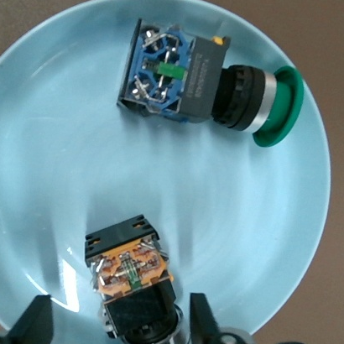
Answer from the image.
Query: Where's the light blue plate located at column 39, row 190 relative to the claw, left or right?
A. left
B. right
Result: A. left
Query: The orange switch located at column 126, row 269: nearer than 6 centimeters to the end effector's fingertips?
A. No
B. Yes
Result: B. Yes
